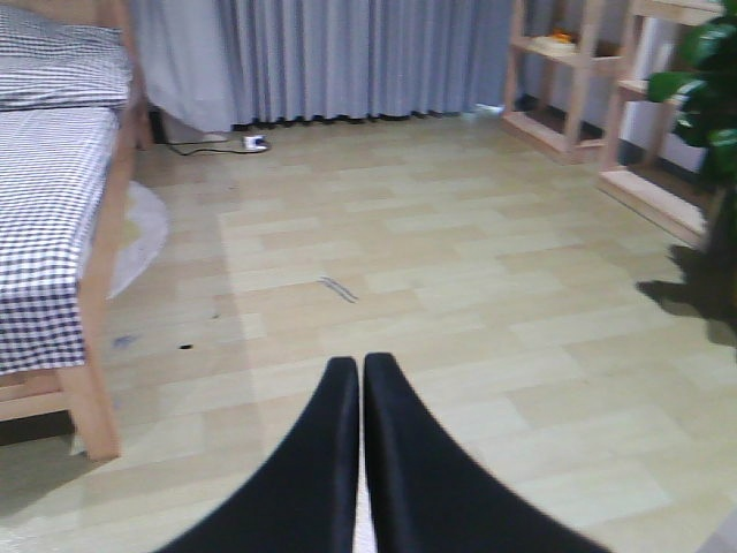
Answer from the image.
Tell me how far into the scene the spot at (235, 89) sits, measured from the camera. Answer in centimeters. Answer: 308.9 cm.
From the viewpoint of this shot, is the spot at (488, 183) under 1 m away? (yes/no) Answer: No.
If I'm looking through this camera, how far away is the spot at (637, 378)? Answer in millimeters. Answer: 1487 mm.
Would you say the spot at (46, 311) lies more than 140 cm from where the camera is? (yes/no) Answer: No.
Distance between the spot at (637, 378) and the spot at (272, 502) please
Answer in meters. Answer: 1.626 m.
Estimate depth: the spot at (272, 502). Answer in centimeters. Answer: 6.8 cm.
